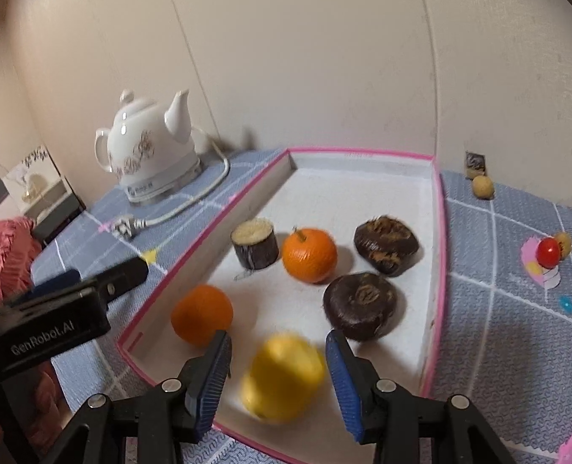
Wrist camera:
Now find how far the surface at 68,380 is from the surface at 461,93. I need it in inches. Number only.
20.4
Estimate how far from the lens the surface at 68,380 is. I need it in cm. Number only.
14.9
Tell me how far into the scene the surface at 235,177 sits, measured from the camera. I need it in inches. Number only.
14.8
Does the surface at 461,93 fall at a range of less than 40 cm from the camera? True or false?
True
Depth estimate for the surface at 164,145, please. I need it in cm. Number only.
35.8
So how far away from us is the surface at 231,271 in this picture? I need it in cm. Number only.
21.8
